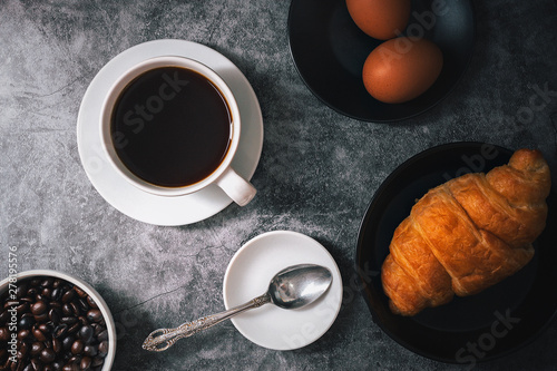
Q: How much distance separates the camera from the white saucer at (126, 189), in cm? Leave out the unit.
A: 44.9
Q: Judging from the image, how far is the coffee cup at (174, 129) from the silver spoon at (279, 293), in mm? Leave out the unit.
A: 142
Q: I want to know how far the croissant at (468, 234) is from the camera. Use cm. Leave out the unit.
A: 41.9
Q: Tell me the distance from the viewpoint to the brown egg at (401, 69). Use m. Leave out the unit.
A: 0.431
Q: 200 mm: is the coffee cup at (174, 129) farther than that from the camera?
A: Yep
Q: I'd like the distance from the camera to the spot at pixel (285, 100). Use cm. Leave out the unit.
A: 48.0
